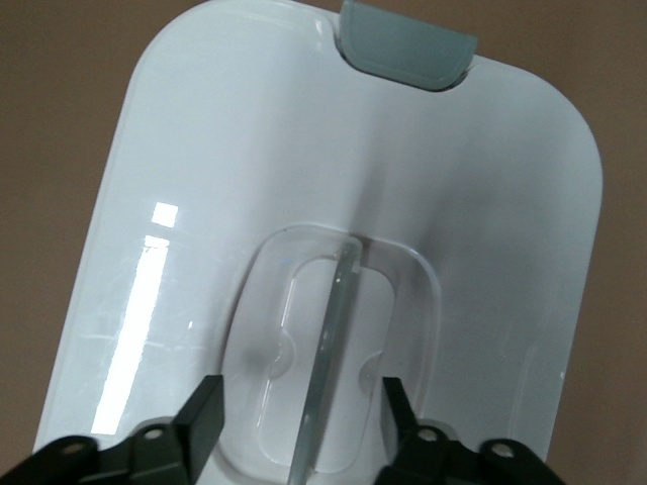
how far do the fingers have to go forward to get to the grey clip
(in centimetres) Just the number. 5.3
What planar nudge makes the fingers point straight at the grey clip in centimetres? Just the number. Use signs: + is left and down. [-5.0, -16.1]
